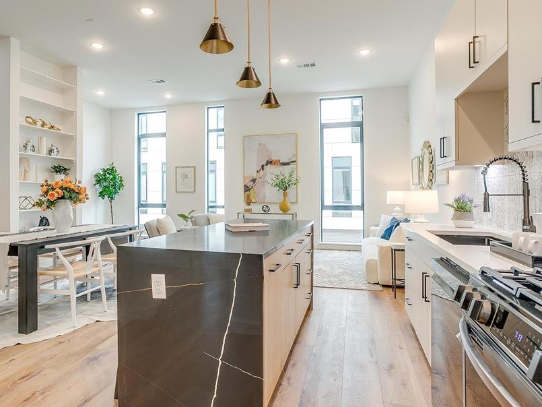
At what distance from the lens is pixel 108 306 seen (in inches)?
137

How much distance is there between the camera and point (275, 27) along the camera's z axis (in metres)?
4.16

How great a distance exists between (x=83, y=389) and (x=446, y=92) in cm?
326

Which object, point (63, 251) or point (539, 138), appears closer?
point (539, 138)

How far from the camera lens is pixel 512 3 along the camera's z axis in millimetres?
1637

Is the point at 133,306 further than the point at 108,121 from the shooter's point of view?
No

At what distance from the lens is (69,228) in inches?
136

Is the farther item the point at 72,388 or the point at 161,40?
the point at 161,40

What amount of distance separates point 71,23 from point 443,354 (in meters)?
4.88

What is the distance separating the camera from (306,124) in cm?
714

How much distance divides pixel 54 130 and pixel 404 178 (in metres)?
6.22

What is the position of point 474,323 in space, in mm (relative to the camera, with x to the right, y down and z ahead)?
(660, 392, 1150)

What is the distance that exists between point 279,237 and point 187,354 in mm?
835

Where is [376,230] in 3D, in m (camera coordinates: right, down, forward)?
(1.89, 0.49, 6.28)

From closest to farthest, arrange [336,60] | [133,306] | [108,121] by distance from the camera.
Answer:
[133,306] < [336,60] < [108,121]

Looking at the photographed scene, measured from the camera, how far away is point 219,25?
208cm

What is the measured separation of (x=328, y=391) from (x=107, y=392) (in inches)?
51.8

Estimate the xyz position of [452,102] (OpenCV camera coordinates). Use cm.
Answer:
(131, -73, 253)

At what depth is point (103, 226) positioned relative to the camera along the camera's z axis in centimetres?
402

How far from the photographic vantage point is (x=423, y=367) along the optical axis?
233 centimetres

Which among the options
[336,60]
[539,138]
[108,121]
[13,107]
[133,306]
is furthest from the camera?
[108,121]

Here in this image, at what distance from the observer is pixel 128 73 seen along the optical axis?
5666 millimetres

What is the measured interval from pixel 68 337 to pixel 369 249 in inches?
149
